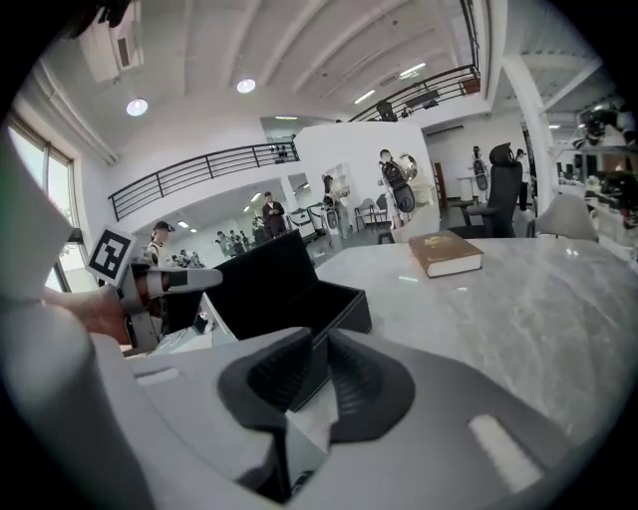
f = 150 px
From where the camera sits, does the spot at pixel (420, 143) lie nearer than the spot at pixel (391, 258)? (Y/N) N
Depth estimate for the spot at pixel (292, 169), please. (Unit: cm) around 498 centimetres
Let me know the depth of the spot at pixel (386, 230). (Unit: cm) around 329 centimetres
